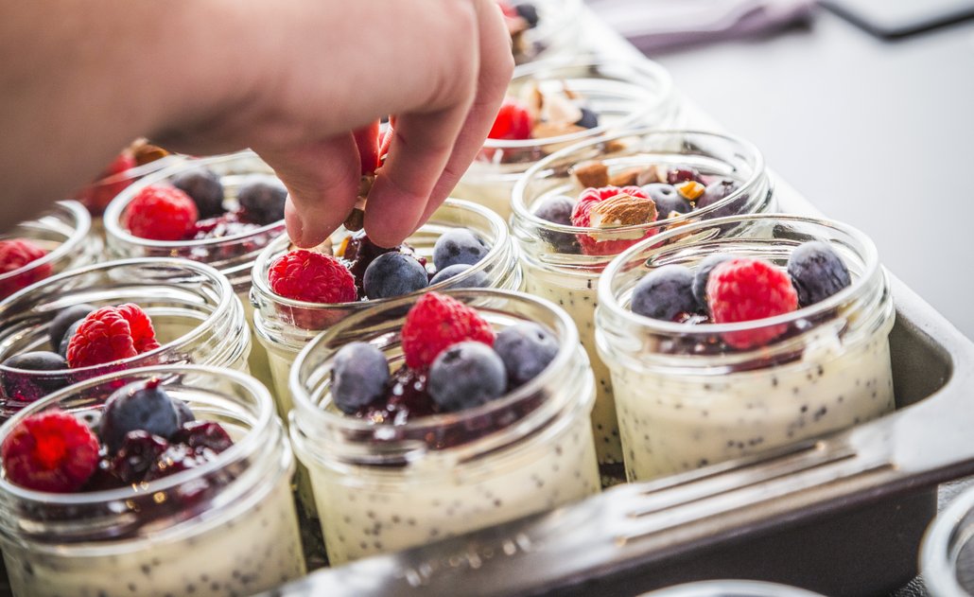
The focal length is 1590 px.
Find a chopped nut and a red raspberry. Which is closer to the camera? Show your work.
Chopped nut: pixel (621, 213), depth ~ 45.3 cm
Red raspberry: pixel (441, 328), depth ~ 39.6 cm
Depths: 39.6 < 45.3
Closer to the camera: red raspberry
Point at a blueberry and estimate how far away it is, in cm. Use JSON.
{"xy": [138, 412], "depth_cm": 39.3}
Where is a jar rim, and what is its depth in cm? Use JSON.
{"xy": [739, 326], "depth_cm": 38.5}
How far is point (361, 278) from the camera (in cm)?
45.4
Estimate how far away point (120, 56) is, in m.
0.342
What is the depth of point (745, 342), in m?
0.386
